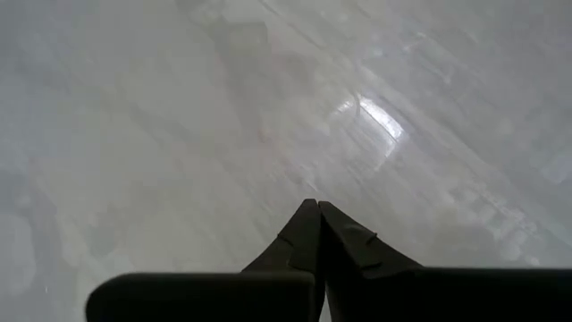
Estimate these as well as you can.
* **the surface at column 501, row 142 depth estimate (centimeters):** 12
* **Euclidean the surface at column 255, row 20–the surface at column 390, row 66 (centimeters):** 7
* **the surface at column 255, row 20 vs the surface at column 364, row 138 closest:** surface at column 364, row 138
